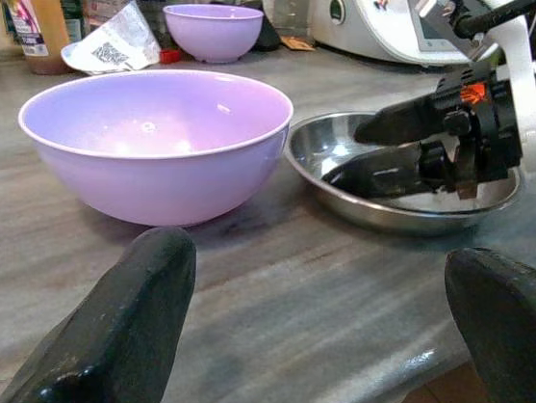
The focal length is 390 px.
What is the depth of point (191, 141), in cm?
27.1
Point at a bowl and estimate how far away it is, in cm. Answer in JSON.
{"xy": [154, 147], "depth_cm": 26.4}
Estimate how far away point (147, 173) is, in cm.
16.5
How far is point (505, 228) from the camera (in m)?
0.245
